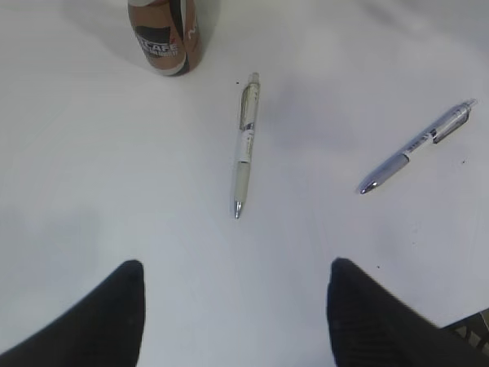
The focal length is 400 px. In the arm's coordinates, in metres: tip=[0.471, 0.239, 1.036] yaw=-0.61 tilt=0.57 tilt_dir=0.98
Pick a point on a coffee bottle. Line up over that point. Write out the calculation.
Coffee bottle: pixel (164, 24)
Spot straight below the gripper: (236, 271)
Gap right in the image ≈ -0.058 m
Gap up in the image ≈ 0.196 m
Image right, in the arm's axes = (cos(yaw), sin(yaw)) = (cos(-0.61), sin(-0.61)) = (0.820, -0.573)
Image up, in the arm's axes = (-sin(yaw), cos(yaw)) = (0.573, 0.820)
Move = gap right · image right + gap up · image up = -0.058 · (0.820, -0.573) + 0.196 · (0.573, 0.820) = (0.065, 0.194) m
New position = tip + move = (0.471, 0.239) + (0.065, 0.194) = (0.536, 0.433) m
Length of the move = √(0.065² + 0.194²) = 0.205 m
Already lined up (within 0.02 m)? 0.205 ≥ 0.02, so no
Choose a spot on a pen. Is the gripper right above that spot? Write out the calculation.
Pen: pixel (250, 94)
Spot straight below the gripper: (236, 271)
Gap right in the image ≈ 0.014 m
Gap up in the image ≈ 0.172 m
Image right, in the arm's axes = (cos(yaw), sin(yaw)) = (cos(-0.61), sin(-0.61)) = (0.820, -0.573)
Image up, in the arm's axes = (-sin(yaw), cos(yaw)) = (0.573, 0.820)
Move = gap right · image right + gap up · image up = 0.014 · (0.820, -0.573) + 0.172 · (0.573, 0.820) = (0.110, 0.133) m
New position = tip + move = (0.471, 0.239) + (0.110, 0.133) = (0.581, 0.372) m
Length of the move = √(0.110² + 0.133²) = 0.173 m
Lined up (within 0.02 m)? 0.173 ≥ 0.02, so no
